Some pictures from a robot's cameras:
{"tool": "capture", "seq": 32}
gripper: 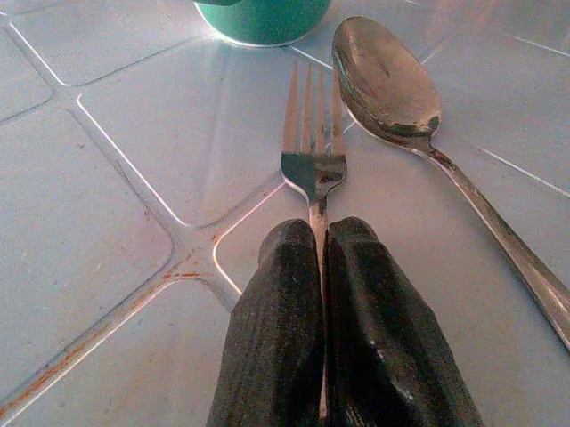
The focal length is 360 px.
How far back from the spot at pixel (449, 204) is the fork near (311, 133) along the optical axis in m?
about 0.020 m
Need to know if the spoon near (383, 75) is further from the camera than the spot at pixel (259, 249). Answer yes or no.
yes
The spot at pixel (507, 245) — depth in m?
about 0.106 m
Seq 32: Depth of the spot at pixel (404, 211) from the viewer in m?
about 0.114 m
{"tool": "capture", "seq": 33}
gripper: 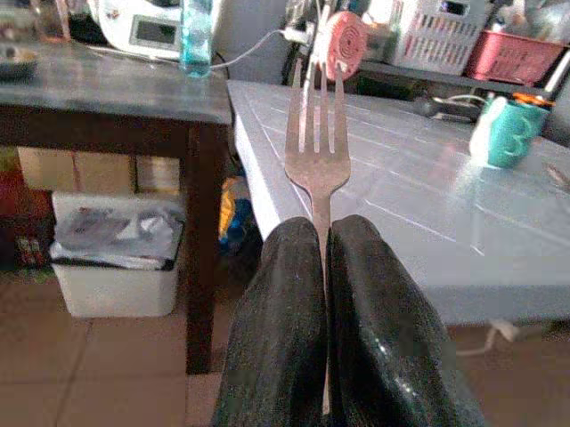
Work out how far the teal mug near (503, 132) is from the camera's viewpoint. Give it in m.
about 0.515 m
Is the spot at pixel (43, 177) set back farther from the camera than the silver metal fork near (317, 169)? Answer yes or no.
yes
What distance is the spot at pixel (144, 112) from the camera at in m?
about 0.561 m
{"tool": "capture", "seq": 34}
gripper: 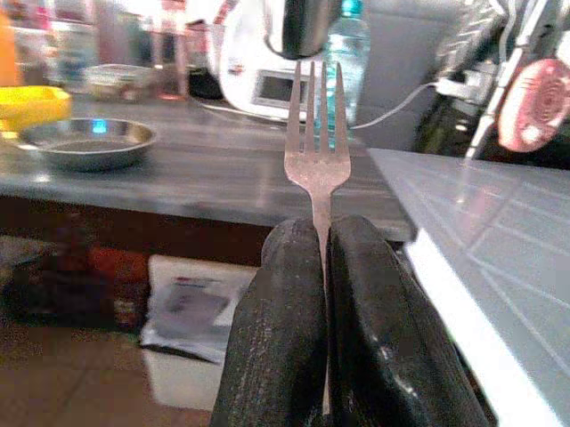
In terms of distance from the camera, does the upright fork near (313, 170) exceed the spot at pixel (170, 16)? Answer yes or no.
no
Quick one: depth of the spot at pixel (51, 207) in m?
about 0.392 m
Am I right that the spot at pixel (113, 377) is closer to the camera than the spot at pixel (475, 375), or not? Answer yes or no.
no
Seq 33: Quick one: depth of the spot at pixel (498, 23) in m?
about 0.942 m
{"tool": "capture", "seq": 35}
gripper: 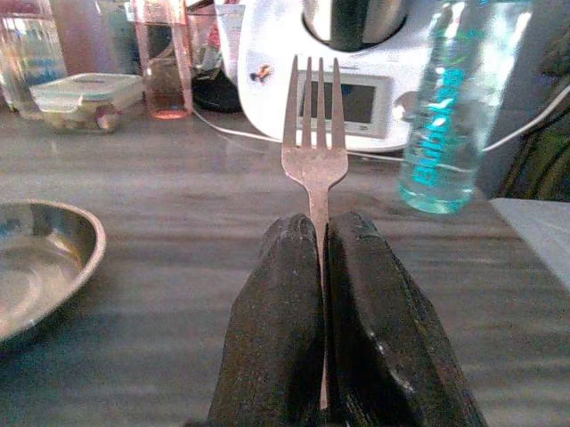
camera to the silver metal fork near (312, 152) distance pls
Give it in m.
about 0.130 m
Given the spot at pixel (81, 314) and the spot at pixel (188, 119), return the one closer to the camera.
the spot at pixel (81, 314)
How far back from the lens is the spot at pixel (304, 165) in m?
about 0.125 m
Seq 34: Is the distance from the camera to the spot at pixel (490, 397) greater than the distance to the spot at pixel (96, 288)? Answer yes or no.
no
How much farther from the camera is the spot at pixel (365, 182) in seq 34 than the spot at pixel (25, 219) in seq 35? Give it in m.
0.246 m
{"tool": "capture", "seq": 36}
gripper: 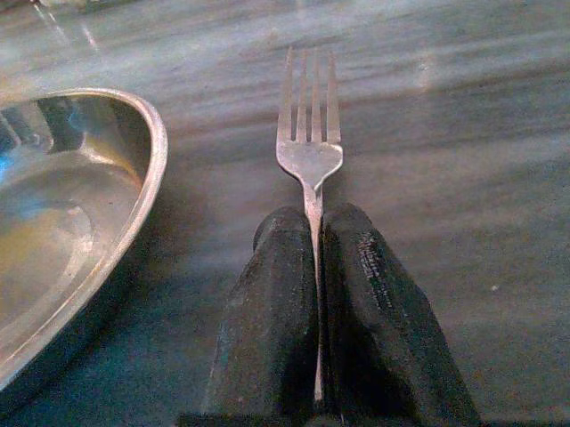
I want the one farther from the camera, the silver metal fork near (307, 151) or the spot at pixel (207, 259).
the silver metal fork near (307, 151)
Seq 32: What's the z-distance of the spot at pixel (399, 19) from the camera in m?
about 0.210 m
